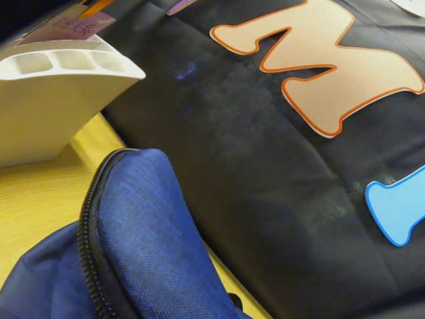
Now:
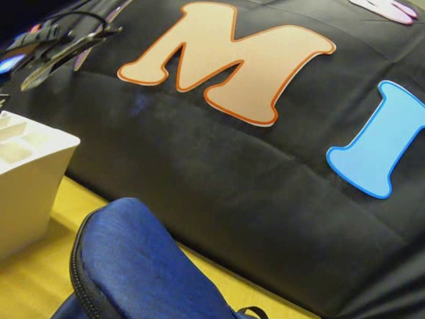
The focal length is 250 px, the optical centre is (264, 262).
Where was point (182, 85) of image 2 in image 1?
[266, 65]
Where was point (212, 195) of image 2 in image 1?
[240, 182]
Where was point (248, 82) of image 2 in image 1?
[329, 88]
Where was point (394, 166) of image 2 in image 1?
[420, 220]
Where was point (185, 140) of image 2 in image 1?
[241, 119]
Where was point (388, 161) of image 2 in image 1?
[417, 214]
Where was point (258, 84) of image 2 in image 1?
[338, 94]
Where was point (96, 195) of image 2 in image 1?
[118, 137]
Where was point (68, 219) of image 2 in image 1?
[84, 150]
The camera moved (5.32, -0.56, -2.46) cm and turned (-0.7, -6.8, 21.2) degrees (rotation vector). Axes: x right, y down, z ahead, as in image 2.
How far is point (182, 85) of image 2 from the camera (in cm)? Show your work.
Same point in image 1: (266, 65)
Lens distortion: too large to triangulate
Estimated depth ≈ 36.7 cm
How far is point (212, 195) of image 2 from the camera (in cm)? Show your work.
Same point in image 1: (240, 182)
Lens distortion: too large to triangulate
Estimated depth ≈ 49.0 cm
